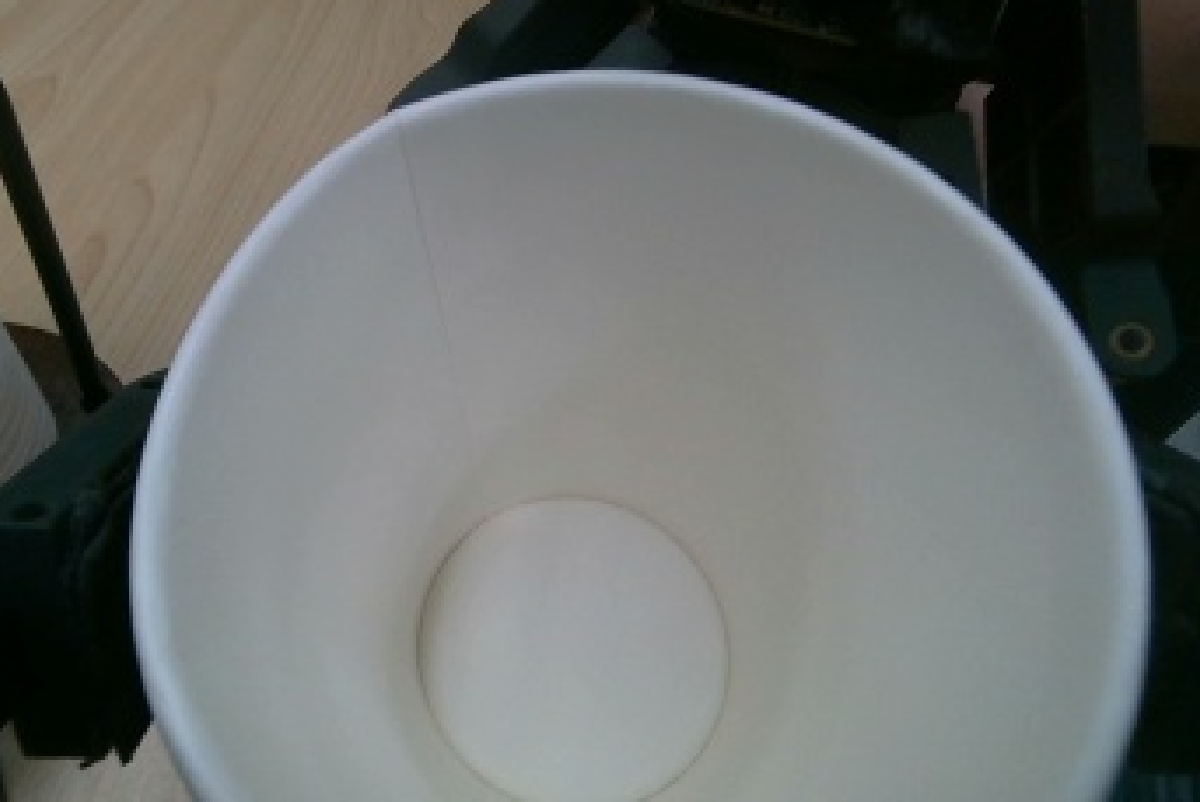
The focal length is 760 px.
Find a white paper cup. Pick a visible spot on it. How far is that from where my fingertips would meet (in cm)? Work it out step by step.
Where the fingertips would meet: at (564, 395), depth: about 11.2 cm
White paper cup: at (638, 502), depth: about 10.8 cm
Forward = object depth - fingertip depth = 10.8 - 11.2 = -0.4 cm
Right of the fingertips: about 1.0 cm
Down from the fingertips: about 1.5 cm
Distance = sqrt(forward^2 + right^2 + down^2) = sqrt((-0.4)^2 + 1.0^2 + 1.5^2) = 1.8 cm
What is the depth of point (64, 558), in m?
0.061
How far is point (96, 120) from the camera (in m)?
0.311
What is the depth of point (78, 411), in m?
0.221
